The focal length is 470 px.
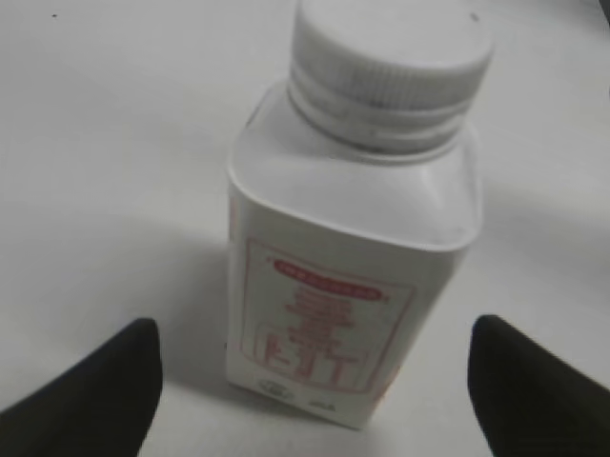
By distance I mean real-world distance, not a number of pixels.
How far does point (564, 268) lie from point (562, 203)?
0.046 m

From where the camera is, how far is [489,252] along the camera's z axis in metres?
0.212

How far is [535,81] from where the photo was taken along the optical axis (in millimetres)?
326

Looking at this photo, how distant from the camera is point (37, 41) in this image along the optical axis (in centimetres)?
24.1

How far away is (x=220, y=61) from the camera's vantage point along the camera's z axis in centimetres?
27.4

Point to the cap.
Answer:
[391,62]

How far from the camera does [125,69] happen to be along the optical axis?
9.69 inches

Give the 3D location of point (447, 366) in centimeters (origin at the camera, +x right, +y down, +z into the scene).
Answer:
(5.3, 5.7, 17.7)

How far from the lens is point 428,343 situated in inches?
7.11

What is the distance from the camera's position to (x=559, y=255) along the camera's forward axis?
222 millimetres

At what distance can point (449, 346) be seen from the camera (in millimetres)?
182

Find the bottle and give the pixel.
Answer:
[348, 287]

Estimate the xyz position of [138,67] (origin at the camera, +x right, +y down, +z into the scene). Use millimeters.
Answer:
(-90, -79, 251)

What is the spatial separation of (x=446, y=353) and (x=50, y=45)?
240 mm
